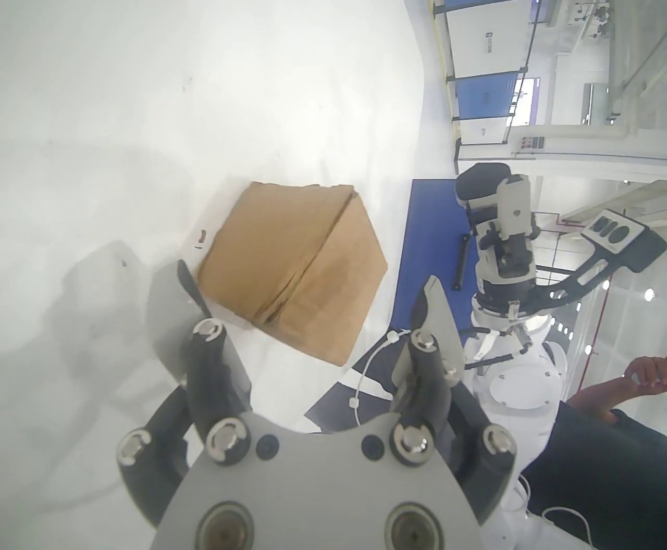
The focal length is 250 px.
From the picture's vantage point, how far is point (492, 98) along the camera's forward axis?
3979 millimetres

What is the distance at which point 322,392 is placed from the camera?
342 millimetres

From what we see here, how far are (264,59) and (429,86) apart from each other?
4059mm

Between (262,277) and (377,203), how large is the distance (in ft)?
1.063

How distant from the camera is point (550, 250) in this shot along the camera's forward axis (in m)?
5.675

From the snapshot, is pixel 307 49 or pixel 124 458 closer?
pixel 124 458

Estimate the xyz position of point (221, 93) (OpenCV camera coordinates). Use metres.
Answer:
(-0.060, -0.107, 0.142)

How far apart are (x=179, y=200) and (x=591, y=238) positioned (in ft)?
1.163

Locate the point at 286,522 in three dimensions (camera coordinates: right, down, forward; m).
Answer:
(-0.008, 0.049, 0.046)

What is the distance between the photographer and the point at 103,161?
101mm

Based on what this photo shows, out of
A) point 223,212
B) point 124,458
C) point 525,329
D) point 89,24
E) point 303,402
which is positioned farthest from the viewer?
point 303,402

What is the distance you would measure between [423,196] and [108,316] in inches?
25.51

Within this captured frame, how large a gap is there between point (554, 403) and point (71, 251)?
1.449 feet

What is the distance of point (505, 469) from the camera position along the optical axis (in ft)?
0.206

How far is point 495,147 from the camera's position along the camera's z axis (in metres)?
5.183

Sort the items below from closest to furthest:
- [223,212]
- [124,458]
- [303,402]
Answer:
[124,458], [223,212], [303,402]

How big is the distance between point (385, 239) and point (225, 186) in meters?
0.364

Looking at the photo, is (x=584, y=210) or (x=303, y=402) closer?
(x=303, y=402)

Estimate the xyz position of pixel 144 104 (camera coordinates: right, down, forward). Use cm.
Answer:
(-8.4, -7.9, 11.0)

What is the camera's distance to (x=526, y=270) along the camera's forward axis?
0.226 metres

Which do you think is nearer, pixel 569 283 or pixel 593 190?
pixel 569 283

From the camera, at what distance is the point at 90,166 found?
97 mm

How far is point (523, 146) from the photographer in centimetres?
483.7
